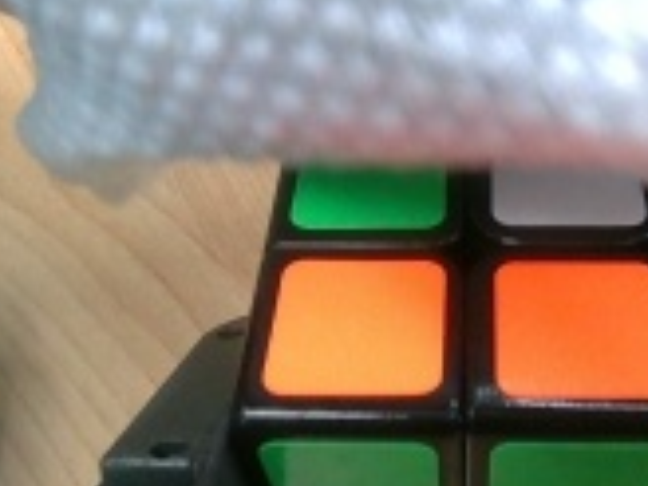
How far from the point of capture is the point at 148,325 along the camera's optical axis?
20.4cm

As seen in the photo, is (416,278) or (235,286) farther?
(235,286)

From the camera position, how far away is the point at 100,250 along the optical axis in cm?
22.3

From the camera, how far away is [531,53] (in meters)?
0.060

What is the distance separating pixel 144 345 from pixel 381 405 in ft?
0.485

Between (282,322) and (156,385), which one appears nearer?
(282,322)

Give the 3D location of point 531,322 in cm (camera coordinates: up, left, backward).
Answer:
(-0.6, -1.6, -6.3)

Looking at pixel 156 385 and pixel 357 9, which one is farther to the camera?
pixel 156 385

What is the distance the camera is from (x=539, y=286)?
66 mm

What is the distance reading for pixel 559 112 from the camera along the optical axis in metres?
0.061

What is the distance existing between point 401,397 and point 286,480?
0.039 feet

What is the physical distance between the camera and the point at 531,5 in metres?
0.060

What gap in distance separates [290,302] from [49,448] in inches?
5.31

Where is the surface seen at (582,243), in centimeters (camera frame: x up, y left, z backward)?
(0.0, -2.1, -6.8)

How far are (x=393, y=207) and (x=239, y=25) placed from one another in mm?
19

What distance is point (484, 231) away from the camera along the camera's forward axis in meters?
0.070

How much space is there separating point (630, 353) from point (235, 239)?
0.544ft

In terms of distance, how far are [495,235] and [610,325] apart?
1.3cm

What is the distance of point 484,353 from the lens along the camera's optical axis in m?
0.061

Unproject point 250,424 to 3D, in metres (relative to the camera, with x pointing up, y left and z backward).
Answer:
(-0.013, 0.005, -0.061)

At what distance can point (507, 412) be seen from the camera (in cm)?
5.8
